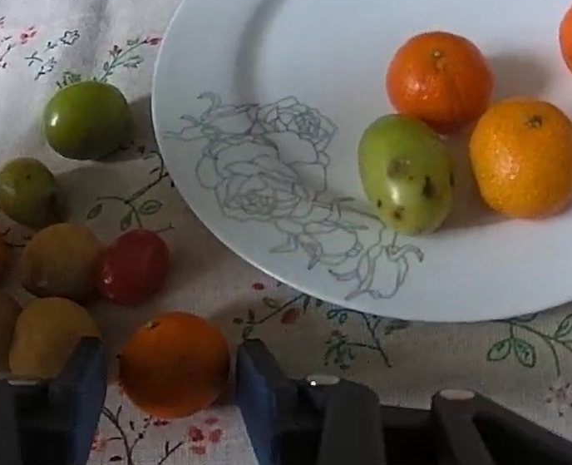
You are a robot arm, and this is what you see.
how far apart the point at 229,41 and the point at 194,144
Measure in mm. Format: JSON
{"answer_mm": 52}
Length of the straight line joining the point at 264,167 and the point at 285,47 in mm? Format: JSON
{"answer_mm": 59}
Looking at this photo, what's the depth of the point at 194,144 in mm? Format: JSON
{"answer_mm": 203}
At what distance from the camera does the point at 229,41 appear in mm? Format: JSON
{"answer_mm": 229}
